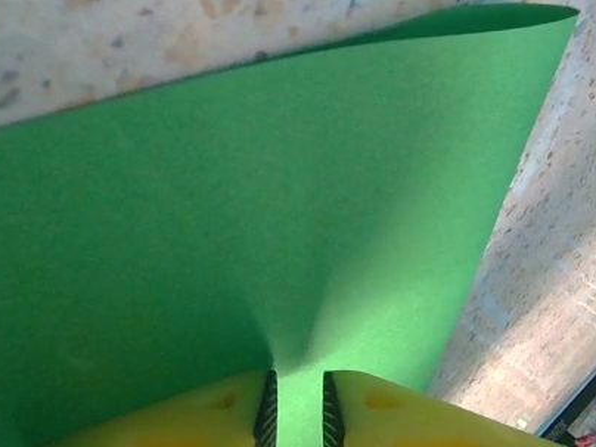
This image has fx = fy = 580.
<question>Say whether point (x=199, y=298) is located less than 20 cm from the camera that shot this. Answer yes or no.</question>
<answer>Yes.</answer>
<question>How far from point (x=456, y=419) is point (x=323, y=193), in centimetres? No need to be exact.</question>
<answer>3 cm.</answer>
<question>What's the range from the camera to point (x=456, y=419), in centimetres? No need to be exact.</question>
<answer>7 cm.</answer>
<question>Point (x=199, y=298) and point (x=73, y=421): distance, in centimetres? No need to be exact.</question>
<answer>2 cm.</answer>
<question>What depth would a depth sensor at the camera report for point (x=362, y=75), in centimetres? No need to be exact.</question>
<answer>7 cm.</answer>
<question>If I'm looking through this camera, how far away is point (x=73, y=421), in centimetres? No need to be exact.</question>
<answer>7 cm.</answer>
